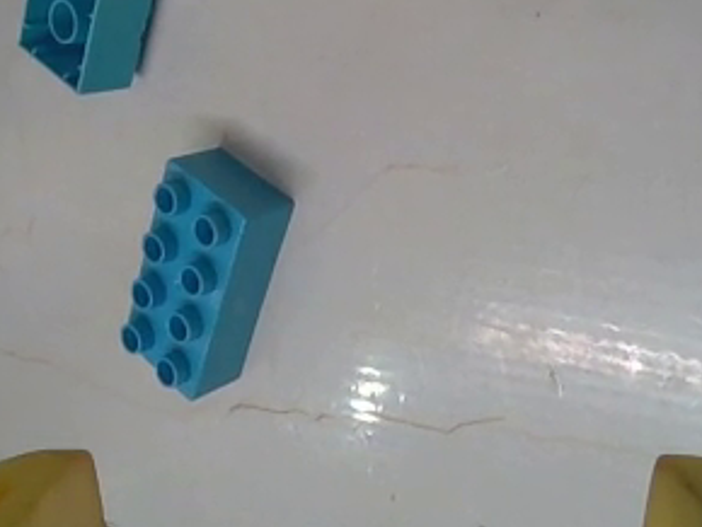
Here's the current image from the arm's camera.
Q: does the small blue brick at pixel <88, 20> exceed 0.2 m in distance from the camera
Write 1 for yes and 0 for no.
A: 1
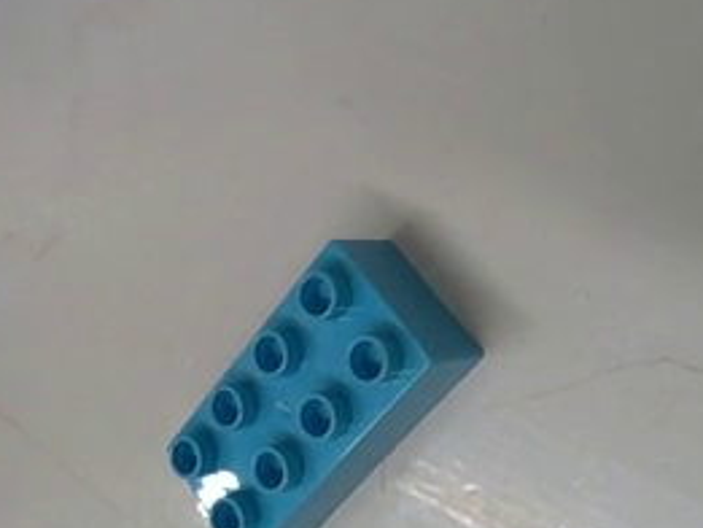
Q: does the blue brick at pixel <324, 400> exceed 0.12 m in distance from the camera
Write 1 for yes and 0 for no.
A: 1
